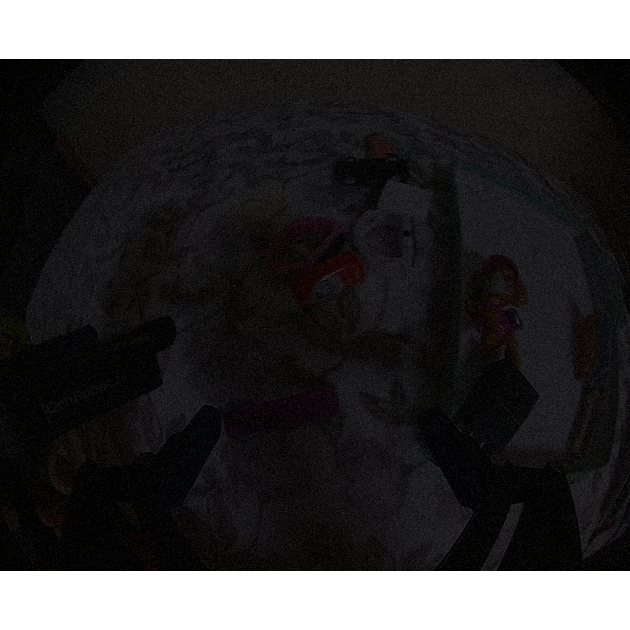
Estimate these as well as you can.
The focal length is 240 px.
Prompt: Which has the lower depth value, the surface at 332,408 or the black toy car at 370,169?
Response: surface at 332,408

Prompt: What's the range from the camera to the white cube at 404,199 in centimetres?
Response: 17.0

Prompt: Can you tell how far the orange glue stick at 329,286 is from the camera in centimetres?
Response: 16.1

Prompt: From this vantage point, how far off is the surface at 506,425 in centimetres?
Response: 10.9

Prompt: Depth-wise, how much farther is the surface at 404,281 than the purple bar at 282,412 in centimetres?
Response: 2.8

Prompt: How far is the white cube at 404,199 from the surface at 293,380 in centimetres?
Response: 16.9

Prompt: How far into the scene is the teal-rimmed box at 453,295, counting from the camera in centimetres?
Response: 15.8

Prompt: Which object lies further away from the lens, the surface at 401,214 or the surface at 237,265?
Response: surface at 237,265

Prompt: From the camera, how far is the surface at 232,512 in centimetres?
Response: 13.8

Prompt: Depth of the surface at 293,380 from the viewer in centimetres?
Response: 16.4

